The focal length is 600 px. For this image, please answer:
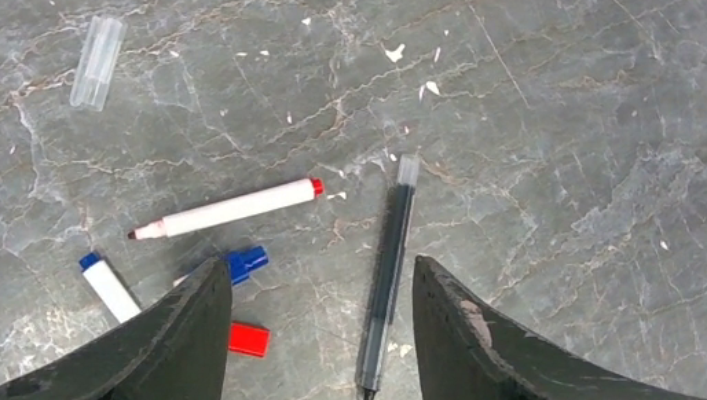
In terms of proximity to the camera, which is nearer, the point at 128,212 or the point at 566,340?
the point at 128,212

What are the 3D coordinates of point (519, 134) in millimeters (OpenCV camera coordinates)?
(85, -34, 312)

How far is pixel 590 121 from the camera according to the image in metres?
0.326

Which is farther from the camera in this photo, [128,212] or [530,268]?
[530,268]

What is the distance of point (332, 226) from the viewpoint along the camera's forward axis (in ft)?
0.907

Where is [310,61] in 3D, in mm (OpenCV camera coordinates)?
(-21, -66, 280)

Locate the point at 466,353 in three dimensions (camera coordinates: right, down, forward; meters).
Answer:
(0.017, 0.023, 0.089)

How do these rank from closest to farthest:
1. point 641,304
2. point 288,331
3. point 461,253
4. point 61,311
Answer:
point 61,311
point 288,331
point 461,253
point 641,304

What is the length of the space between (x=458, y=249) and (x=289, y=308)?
0.089m

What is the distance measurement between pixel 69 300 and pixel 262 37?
0.143 m

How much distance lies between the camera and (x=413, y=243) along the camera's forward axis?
0.288 m

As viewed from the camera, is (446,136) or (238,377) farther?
(446,136)

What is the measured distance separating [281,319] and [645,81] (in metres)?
0.242

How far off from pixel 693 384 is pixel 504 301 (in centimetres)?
12.6

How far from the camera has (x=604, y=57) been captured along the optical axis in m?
0.333

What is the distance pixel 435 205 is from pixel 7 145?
192mm

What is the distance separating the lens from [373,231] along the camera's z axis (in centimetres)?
28.2

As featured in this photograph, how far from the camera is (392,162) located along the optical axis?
0.289m

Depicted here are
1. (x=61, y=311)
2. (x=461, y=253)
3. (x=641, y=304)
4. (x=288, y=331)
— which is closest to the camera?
(x=61, y=311)

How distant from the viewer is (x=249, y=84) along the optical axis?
0.887 feet

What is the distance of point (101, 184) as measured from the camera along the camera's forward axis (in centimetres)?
24.7

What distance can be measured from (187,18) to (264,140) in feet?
0.213

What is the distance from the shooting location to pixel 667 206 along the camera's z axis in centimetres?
33.7
